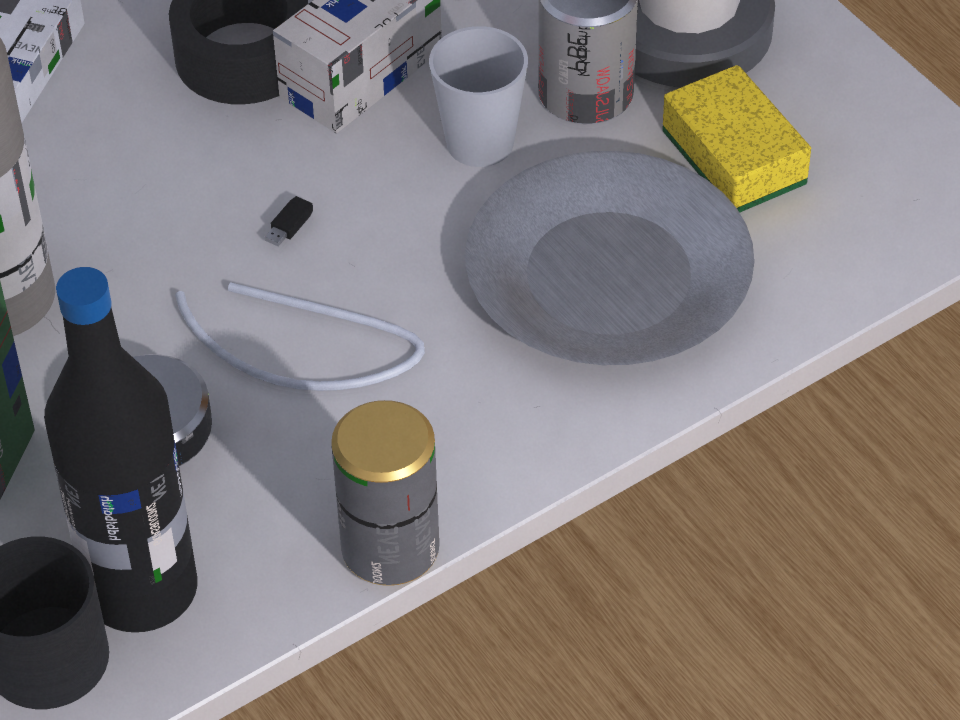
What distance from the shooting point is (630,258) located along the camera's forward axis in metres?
1.936

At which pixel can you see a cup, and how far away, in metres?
[479, 92], 1.932 metres

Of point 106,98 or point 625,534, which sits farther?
point 625,534

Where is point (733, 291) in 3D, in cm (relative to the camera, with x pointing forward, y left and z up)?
(189.4, -18.2, 4.9)

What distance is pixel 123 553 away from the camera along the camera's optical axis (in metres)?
1.668

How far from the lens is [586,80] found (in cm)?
199.0

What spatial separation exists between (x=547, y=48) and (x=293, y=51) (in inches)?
7.56

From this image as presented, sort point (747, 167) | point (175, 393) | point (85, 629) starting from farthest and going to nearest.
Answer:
point (747, 167), point (175, 393), point (85, 629)

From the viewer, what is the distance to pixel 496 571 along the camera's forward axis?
291.0 centimetres

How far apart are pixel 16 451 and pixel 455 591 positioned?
1.130 m

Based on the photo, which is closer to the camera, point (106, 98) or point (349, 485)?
point (349, 485)

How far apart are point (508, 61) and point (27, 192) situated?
384 millimetres

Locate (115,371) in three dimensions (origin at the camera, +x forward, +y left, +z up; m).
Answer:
(1.573, 0.217, -0.007)

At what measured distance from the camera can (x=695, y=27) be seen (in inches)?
80.28

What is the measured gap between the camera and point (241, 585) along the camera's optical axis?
5.773 ft

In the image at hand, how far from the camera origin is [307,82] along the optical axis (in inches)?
79.15

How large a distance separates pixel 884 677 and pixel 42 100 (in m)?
1.209

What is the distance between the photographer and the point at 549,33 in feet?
6.470
